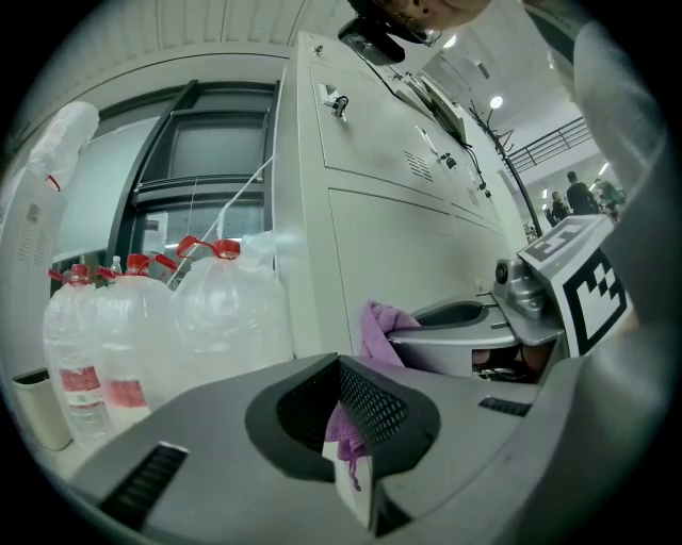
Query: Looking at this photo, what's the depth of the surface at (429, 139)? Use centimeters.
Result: 34.9 cm
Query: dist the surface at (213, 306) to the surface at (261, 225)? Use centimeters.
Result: 73.8 cm
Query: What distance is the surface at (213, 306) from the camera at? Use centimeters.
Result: 21.0 cm
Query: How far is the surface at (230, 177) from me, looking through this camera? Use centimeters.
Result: 73.4 cm
